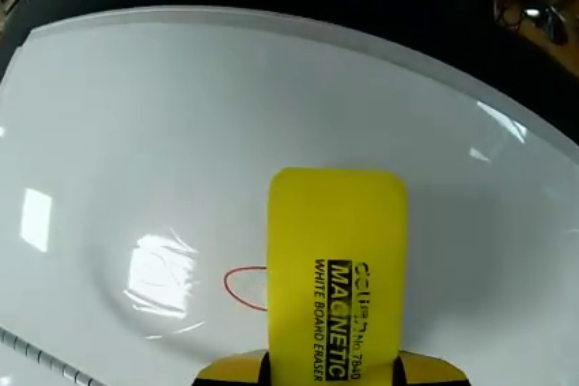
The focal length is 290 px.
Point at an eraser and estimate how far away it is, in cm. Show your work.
Pixel: (336, 258)
Endpoints: (266, 303), (401, 308)
Size in the image = √((401 - 266)² + (308 - 303)²) = 135 px
Actual size ≈ 4.3 cm
Distance from the camera = focal length · actual size / size in the image = 290 · 4.3 / 135 = 9.2 cm
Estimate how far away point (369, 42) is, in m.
0.145
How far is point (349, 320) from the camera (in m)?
0.087
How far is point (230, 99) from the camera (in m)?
0.142
